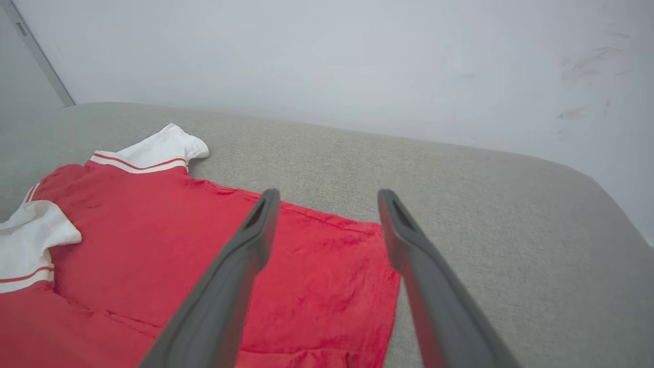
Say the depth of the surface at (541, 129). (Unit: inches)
Roughly 19.4 in.
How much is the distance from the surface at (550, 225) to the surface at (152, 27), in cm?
Roughly 88.0 cm.
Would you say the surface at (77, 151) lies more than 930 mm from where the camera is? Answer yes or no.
No.
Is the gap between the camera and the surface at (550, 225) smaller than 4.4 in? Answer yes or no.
No.
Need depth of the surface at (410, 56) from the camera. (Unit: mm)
Roughly 487 mm.
